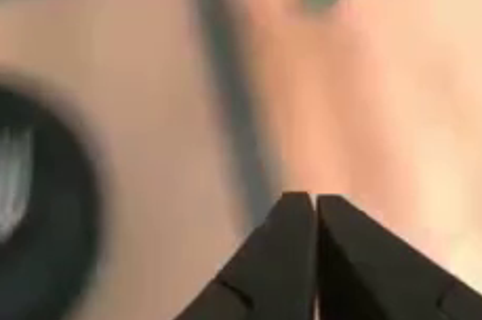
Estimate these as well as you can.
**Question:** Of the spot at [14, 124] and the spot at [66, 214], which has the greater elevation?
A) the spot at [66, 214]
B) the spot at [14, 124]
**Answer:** B

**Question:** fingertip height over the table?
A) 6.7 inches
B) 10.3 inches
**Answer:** B

